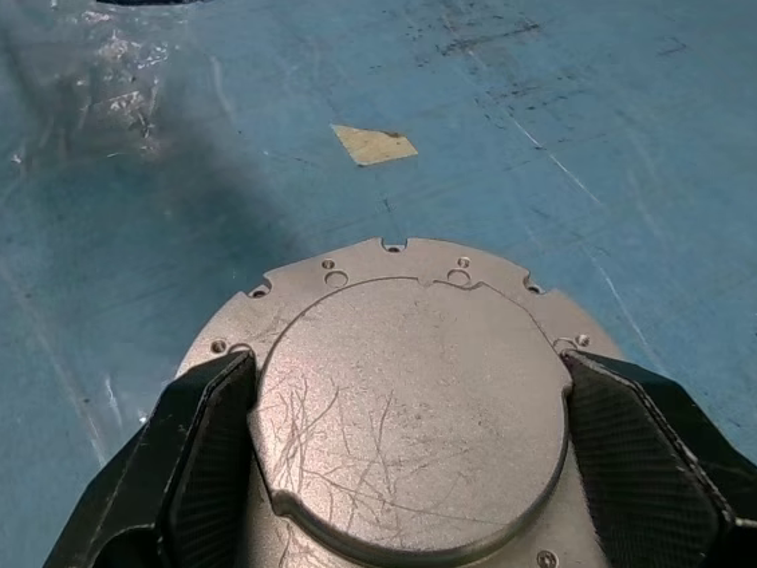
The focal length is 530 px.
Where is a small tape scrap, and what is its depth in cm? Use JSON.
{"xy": [375, 144], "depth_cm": 20.0}
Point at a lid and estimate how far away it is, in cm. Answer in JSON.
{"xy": [413, 417], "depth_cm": 8.9}
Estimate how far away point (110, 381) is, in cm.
14.3
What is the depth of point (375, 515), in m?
0.079
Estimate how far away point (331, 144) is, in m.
0.201
